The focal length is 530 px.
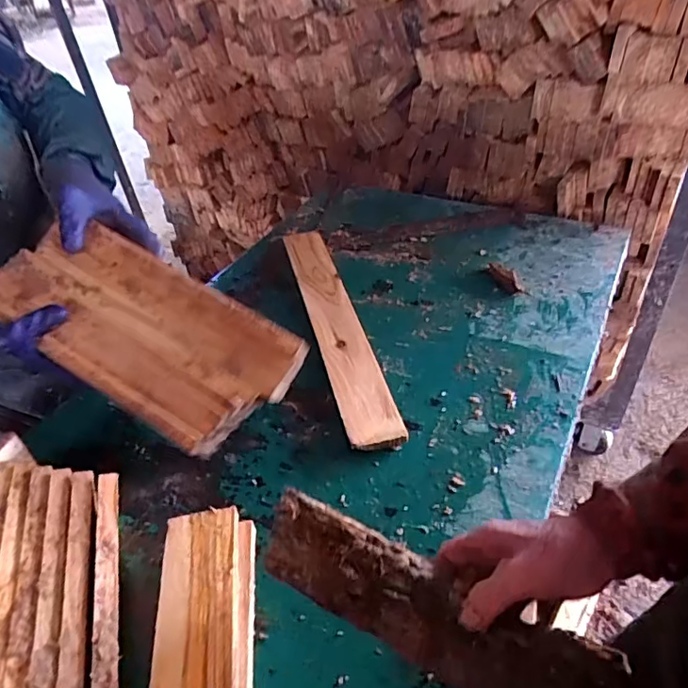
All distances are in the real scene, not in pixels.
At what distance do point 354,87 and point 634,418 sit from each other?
1.24m

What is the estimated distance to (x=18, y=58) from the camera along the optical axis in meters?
0.71

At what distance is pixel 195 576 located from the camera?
1.722 ft

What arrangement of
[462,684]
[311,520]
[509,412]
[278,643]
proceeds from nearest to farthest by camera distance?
[462,684]
[311,520]
[278,643]
[509,412]

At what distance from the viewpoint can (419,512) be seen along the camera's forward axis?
1.975ft

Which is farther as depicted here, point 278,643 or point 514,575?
point 278,643

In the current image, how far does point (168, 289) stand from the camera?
2.181 feet

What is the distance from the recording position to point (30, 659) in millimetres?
445

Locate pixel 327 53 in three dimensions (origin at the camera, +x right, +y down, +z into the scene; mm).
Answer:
(-35, -622, 1142)

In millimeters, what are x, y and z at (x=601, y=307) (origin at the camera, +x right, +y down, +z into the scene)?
(406, -57, 842)

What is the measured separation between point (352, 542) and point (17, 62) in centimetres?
74.9

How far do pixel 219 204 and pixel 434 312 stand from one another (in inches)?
40.56

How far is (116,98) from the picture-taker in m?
2.05

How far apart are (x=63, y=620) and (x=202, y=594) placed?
0.388 feet

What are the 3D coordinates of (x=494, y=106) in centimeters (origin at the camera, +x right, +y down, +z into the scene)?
(28.4, -44.9, 100.8)

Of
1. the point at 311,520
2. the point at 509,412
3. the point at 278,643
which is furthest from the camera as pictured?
the point at 509,412

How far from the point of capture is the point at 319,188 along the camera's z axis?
55.49 inches

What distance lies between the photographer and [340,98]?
1.16 metres

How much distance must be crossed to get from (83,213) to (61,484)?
0.33 metres

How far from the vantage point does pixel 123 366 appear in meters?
0.64

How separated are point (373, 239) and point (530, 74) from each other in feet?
1.30

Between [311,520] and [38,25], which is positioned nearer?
[311,520]

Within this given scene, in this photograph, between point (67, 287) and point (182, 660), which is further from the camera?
point (67, 287)
